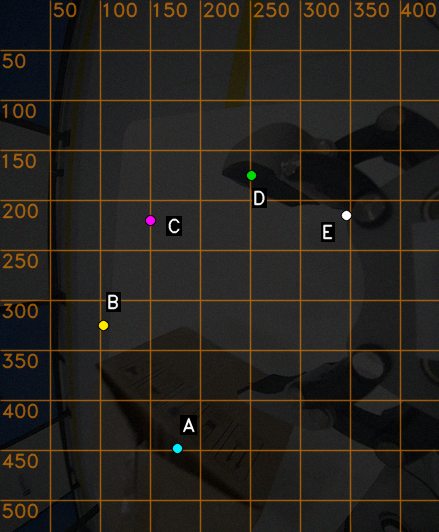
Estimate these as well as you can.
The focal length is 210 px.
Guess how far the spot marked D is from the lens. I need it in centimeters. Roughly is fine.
9 cm
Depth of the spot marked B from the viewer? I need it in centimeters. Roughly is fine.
165 cm
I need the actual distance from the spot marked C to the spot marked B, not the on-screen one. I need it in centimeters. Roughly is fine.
159 cm
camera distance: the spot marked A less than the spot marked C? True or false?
True
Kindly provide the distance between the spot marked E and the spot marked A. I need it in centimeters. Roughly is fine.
30 cm
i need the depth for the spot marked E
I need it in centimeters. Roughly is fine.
24 cm
